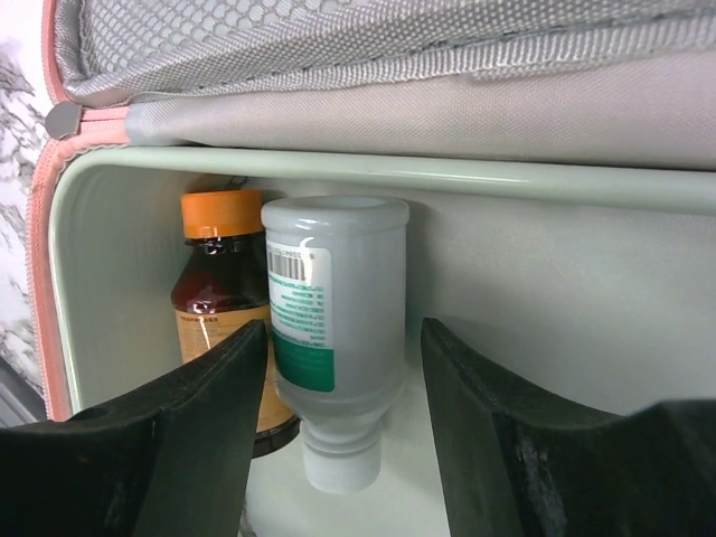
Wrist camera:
Scanning the image like a line of Arabic text, which would you come to first, the orange cap near 222,213 or the white bottle near 333,246?
a: the orange cap b: the white bottle
-> b
Which direction, left or right, must x grow across the image so that the white bottle near 333,246 gets a larger x than the orange cap near 222,213?
a: right b: left
-> a
Would a gripper starting at the left edge of the image have less or more risk of hitting the brown bottle near 219,293 than one at the right edge?
a: less b: more
-> b
